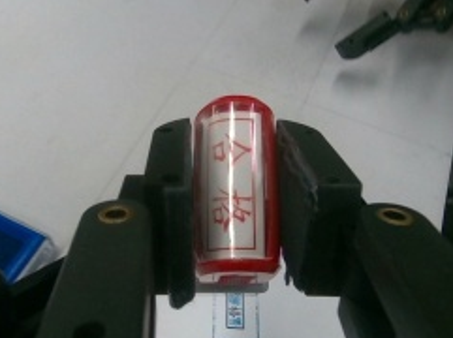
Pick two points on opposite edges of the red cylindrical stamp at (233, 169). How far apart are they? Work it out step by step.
Real span ~ 4.9 cm
Endpoints: (231, 96), (238, 284)
Span in the image = sqrt((238 - 231)**2 + (284 - 96)**2) = 188 px
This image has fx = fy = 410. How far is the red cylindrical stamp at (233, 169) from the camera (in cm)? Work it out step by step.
Depth = focal length * real span / span in the image = 410 * 4.9 / 188 = 10.7 cm
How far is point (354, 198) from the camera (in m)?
0.082
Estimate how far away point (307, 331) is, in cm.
21.4
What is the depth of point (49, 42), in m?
0.325
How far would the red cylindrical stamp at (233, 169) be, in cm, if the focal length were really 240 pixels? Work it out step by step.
Depth = focal length * real span / span in the image = 240 * 4.9 / 188 = 6.3 cm
